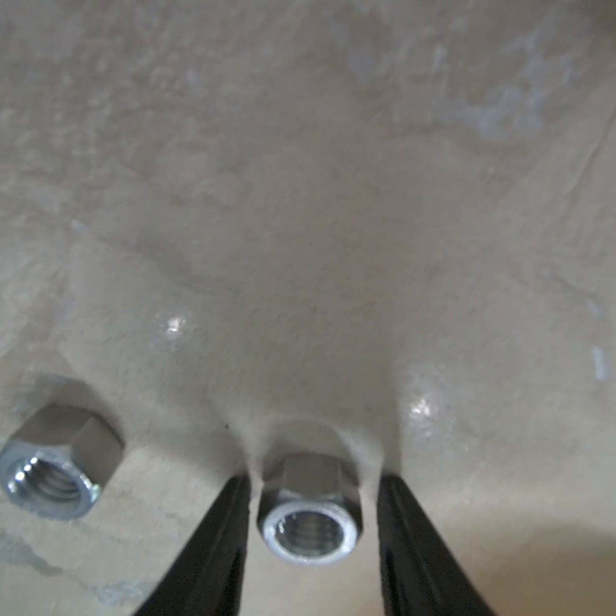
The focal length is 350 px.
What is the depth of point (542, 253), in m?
0.065
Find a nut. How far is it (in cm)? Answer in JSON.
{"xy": [57, 460], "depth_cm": 7.6}
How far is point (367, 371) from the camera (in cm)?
7.7
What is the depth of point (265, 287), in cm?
7.0
